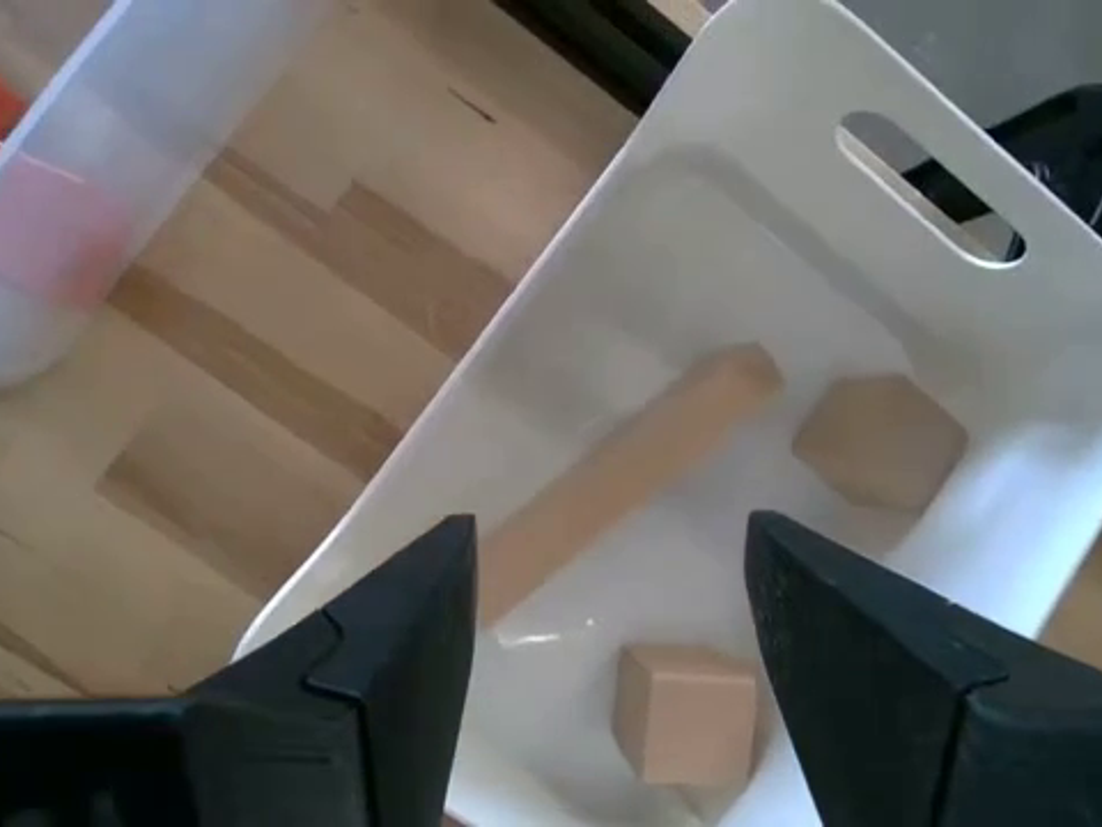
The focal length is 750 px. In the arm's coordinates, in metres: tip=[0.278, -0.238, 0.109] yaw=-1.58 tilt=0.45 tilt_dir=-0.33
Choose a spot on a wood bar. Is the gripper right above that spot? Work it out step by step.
Wood bar: at (627, 485)
Where the gripper would land: (526, 502)
Gap right in the image: about 0.029 m
Gap up in the image: about 0.005 m
Image right, in the arm's axes = (cos(yaw), sin(yaw)) = (cos(-1.58), sin(-1.58)) = (-0.009, -1.000)
Image up, in the arm's axes = (-sin(yaw), cos(yaw)) = (1.000, -0.009)
Move = gap right * image right + gap up * image up = 0.029 * (-0.009, -1.000) + 0.005 * (1.000, -0.009) = (0.005, -0.029) m
Goal = tip + move = (0.278, -0.238) + (0.005, -0.029) = (0.283, -0.267) m
Distance to move = sqrt(0.005^2 + (-0.029)^2) = 0.029 m
Lined up (within 0.02 m)? 0.029 >= 0.02, so no
